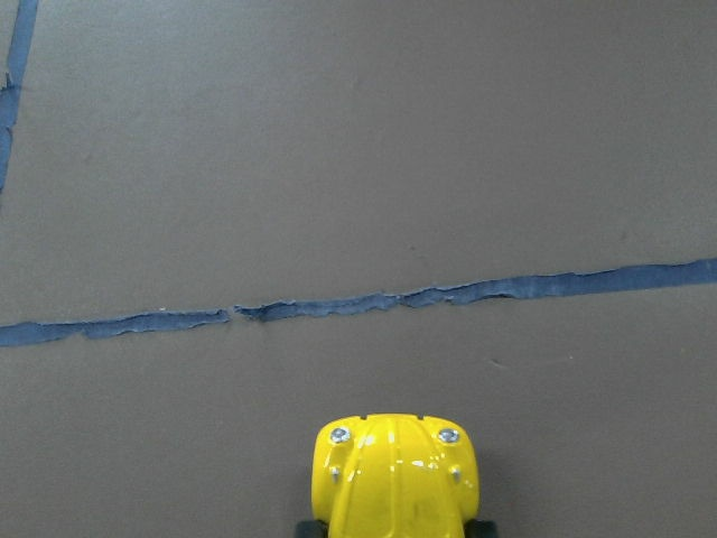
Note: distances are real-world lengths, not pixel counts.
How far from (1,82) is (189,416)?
0.635 ft

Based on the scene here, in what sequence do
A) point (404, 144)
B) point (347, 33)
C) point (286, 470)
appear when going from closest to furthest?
point (286, 470)
point (404, 144)
point (347, 33)

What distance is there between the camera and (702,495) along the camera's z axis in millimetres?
175

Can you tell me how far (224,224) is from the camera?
0.220 metres

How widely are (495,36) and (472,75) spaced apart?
0.087 ft

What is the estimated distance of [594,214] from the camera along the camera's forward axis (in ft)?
0.704

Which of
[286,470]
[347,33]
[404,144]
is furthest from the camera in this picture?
[347,33]

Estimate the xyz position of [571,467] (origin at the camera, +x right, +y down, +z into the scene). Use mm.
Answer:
(74, 68, 180)

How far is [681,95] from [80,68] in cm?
28.3

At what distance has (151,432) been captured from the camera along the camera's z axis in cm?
19.0

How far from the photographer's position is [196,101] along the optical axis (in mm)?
244

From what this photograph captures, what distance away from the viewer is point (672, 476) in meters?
0.178

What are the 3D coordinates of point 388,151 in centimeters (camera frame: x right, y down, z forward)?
(1.3, -5.3, 23.0)

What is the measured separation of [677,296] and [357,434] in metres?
0.138

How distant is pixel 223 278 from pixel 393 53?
5.29 inches

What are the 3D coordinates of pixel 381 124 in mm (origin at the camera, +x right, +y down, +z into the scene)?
(10, -66, 235)

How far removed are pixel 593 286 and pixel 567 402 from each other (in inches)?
1.86

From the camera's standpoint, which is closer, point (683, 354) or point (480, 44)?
point (683, 354)

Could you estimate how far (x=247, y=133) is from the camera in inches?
9.29

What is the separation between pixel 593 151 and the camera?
8.87 inches

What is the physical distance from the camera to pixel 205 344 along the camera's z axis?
0.201 metres

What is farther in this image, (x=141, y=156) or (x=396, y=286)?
(x=141, y=156)

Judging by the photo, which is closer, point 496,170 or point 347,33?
point 496,170
